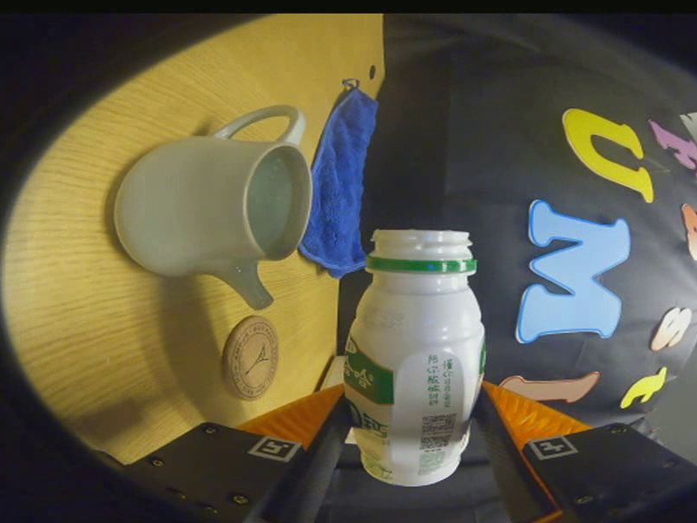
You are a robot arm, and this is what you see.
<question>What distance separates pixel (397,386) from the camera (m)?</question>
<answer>Pixel (397,386) sits about 0.086m away.</answer>
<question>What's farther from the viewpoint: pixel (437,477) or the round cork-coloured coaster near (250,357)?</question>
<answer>That's the round cork-coloured coaster near (250,357).</answer>
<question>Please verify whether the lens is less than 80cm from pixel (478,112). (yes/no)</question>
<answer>Yes.</answer>
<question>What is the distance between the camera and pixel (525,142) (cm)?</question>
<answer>It's roughly 44.9cm from the lens.</answer>
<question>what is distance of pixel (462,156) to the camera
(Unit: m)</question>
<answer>Around 0.479m.</answer>
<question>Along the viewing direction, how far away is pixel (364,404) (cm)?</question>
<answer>Somewhere near 9.5cm.</answer>
